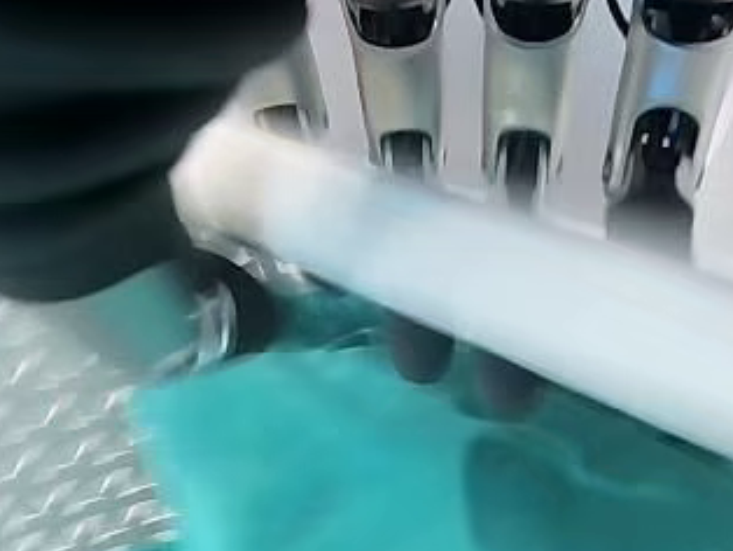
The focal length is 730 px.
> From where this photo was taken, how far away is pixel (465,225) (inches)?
About 3.7 inches.
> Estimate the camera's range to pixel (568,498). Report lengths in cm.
About 12.5 centimeters.
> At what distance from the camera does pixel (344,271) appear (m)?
About 0.103 meters.
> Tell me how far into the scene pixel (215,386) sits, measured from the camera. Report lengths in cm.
About 15.0 centimeters.
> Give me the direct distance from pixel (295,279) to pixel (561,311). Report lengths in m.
About 0.040 meters.
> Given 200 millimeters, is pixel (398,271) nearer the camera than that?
Yes.
